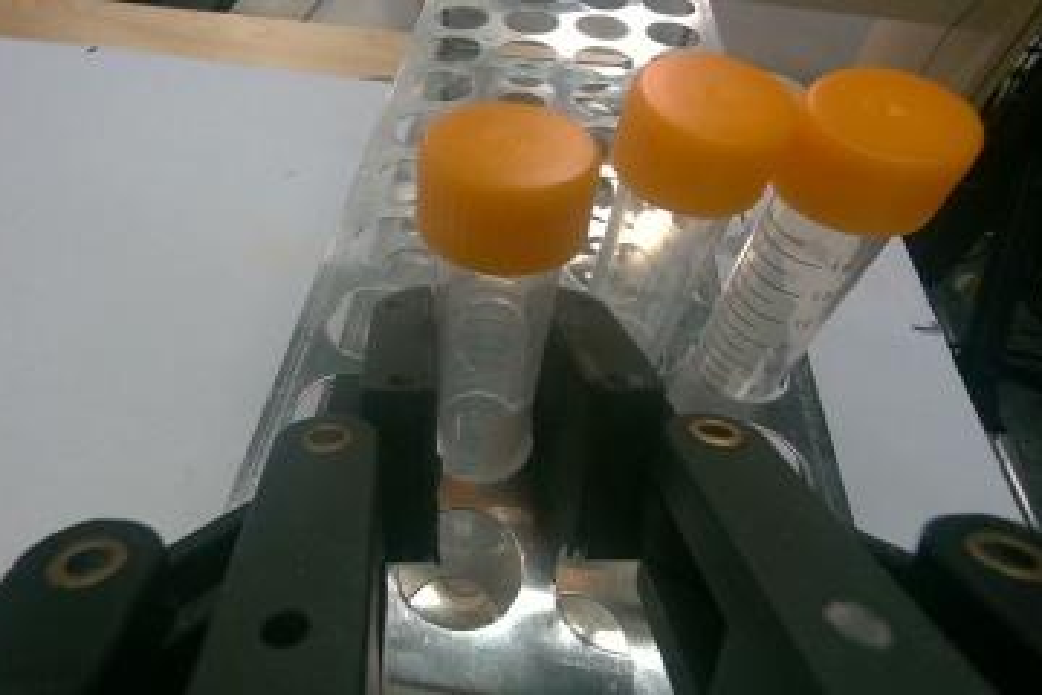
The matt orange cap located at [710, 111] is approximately 19 mm in width.
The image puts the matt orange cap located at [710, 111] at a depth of 74 mm.
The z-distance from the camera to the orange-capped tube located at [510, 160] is 60 mm.
